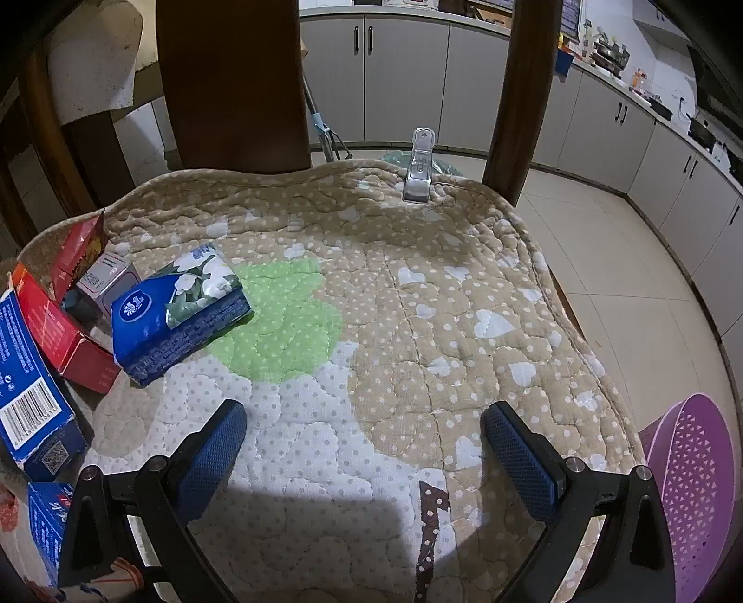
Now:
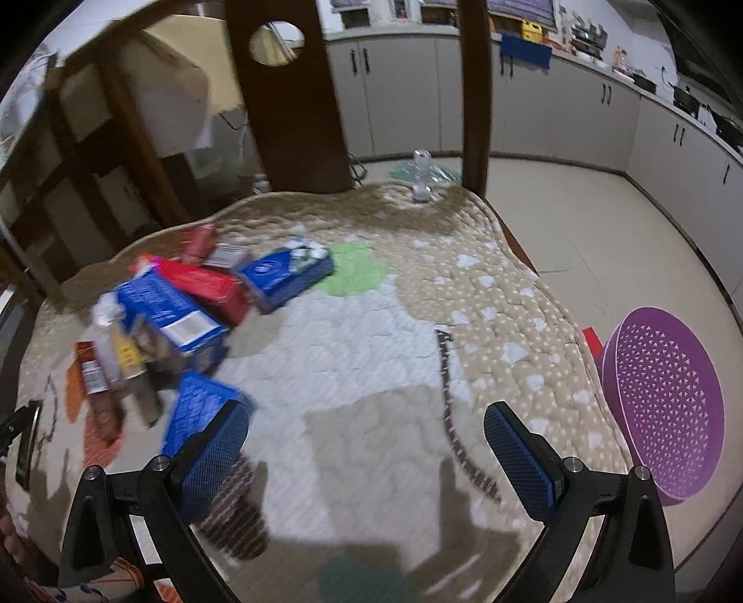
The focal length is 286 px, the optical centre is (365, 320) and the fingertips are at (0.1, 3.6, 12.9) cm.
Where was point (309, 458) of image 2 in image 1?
out of view
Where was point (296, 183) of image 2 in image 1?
[224, 160]
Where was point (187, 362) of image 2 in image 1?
[27, 475]
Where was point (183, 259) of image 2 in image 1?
[53, 277]
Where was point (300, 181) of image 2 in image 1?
[229, 157]
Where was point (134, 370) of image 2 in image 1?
out of view
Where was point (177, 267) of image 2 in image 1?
[34, 296]
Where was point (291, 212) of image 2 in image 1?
[211, 201]
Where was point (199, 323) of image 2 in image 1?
[40, 403]
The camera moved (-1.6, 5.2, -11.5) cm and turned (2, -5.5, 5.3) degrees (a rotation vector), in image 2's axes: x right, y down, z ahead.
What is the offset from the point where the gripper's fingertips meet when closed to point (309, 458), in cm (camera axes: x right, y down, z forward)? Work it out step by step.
Match in image 1: out of view, so can't triangulate
Depth: about 15.5 cm
Right of the camera: about -3.4 cm
Down from the camera: about 8.4 cm
Offset = (right, down, depth) - fingertips = (-3.4, 8.4, 15.5) - (0.1, 3.6, 12.9) = (-3.5, 4.8, 2.6) cm
Between the fingers? no
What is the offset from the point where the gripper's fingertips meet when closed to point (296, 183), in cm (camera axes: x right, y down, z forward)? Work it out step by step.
Match in image 1: (224, 160)
Lens distortion: too large to triangulate
Depth: about 27.5 cm
Right of the camera: about -7.4 cm
Down from the camera: about -14.7 cm
Offset = (right, down, depth) - fingertips = (-7.4, -14.7, 27.5) - (0.1, 3.6, 12.9) = (-7.5, -18.3, 14.6) cm
Between the fingers? no
